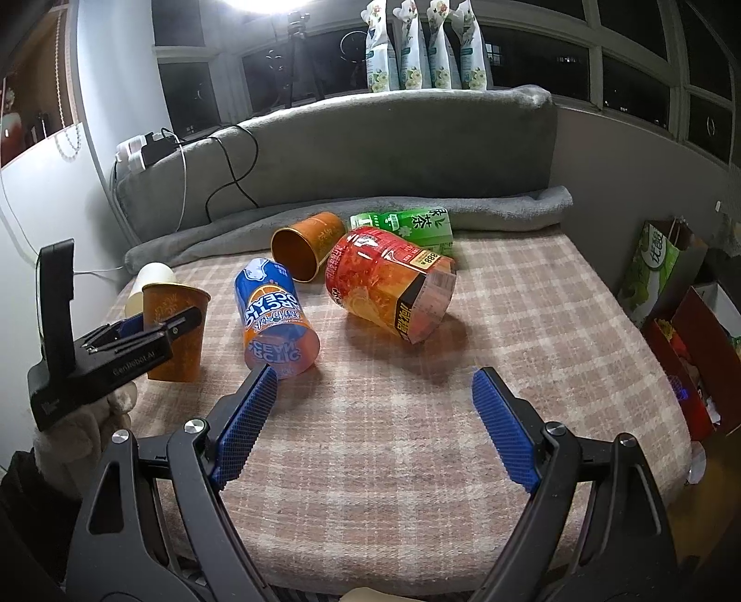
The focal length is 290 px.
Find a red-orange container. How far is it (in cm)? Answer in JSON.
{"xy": [389, 287], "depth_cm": 21.7}
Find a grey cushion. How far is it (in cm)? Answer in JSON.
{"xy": [371, 153], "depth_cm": 37.5}
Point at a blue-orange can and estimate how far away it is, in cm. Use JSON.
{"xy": [276, 320], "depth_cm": 20.8}
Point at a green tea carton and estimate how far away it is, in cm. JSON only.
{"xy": [408, 227], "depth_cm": 31.1}
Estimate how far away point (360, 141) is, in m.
0.362
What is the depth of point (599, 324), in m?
0.223
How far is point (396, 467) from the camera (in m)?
0.169
